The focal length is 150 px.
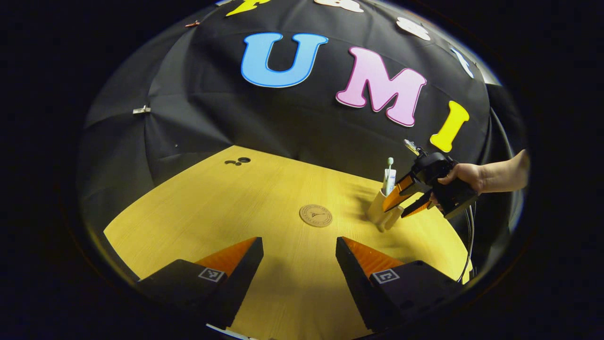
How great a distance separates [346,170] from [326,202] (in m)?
0.300

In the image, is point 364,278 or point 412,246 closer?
point 364,278

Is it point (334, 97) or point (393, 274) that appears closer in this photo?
point (393, 274)

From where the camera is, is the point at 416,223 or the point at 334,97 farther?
the point at 334,97

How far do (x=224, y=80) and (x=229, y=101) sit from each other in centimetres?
11.9

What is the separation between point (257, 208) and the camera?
1.158 feet

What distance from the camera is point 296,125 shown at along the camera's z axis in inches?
23.45

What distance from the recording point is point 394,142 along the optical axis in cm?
56.5

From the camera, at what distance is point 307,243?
0.936ft

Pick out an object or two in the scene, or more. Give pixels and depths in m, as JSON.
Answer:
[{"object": "coaster", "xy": [315, 215], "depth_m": 0.377}]

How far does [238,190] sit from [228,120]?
410 millimetres

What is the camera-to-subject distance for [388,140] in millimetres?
564

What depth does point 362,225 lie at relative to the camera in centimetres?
36.4

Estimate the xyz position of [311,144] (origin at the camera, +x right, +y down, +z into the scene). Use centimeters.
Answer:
(4.4, -14.2, 63.9)

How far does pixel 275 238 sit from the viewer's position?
0.281 metres

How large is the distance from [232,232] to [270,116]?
0.515 meters

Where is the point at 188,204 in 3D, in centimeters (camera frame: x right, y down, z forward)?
(-27.8, 8.5, 28.9)

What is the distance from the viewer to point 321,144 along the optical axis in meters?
0.632
